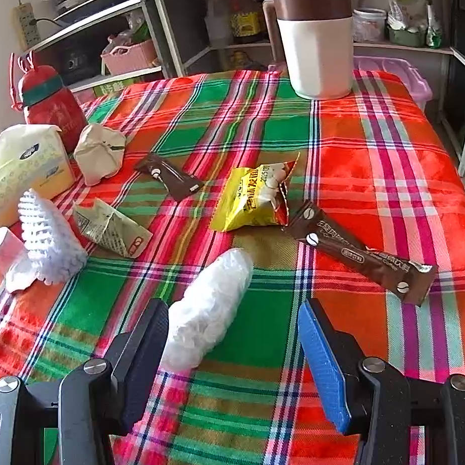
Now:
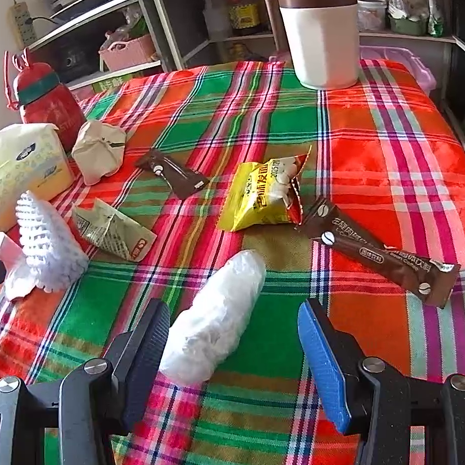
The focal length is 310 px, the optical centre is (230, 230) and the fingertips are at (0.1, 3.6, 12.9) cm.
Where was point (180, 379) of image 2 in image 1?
[171, 366]
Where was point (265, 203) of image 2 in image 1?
[254, 206]
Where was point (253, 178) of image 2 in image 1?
[244, 182]
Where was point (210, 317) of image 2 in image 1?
[199, 308]
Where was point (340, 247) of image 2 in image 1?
[324, 247]
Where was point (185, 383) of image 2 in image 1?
[175, 370]
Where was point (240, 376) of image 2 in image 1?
[227, 365]
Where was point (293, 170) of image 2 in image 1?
[281, 175]
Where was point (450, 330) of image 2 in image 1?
[427, 327]
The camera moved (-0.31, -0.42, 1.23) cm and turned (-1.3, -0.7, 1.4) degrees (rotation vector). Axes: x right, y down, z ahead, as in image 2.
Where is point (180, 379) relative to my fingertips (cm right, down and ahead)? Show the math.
Same point in image 1: (171, 366)
Lens distortion: too large to triangulate
Depth ≈ 12.1 cm
Right of the camera ≈ -2.1 cm
Down from the camera ≈ 6.4 cm
From the fingertips = (right, down, depth) - fingertips = (-2.1, 6.4, 12.1) - (0.1, 3.6, 12.9) = (-2.2, 2.8, -0.8) cm
Between the fingers? no
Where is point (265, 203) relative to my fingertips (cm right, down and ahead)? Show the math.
Same point in image 1: (254, 206)
Lens distortion: small
With the camera's turn undone = (254, 206) rotated by (1.3, 0.7, -1.4) degrees = (257, 198)
Parallax in x = 257 - 265 = -8 px, too small to triangulate
Depth ≈ 17.3 cm
Right of the camera = (x - centre x) · depth / focal length = (265 - 230) · 17.3 / 310 = 2.0 cm
Down from the camera = (y - centre y) · depth / focal length = (203 - 230) · 17.3 / 310 = -1.5 cm
From the fingertips = (right, down, depth) - fingertips = (2.0, -1.5, 17.3) - (0.1, 3.6, 12.9) = (1.9, -5.1, 4.4) cm
Between the fingers? no
